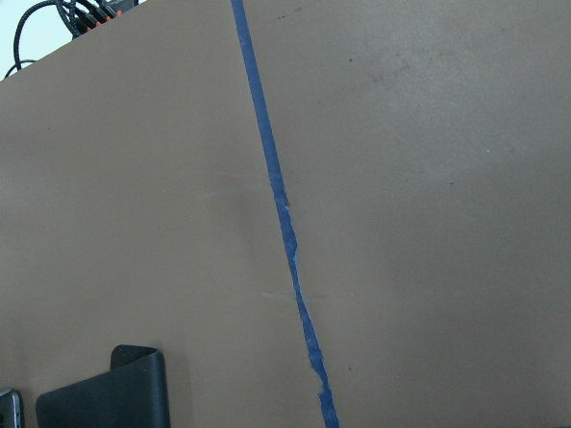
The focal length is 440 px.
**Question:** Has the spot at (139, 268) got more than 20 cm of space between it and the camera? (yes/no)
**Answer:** yes

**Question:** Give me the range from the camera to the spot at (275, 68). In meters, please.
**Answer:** approx. 0.349 m

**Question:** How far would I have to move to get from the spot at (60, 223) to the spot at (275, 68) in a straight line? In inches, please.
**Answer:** approx. 9.6 in

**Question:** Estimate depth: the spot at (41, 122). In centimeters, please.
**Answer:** approx. 43.7 cm

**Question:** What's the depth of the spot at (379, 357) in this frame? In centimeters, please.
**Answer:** approx. 29.1 cm

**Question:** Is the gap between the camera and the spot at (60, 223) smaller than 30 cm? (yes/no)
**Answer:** no

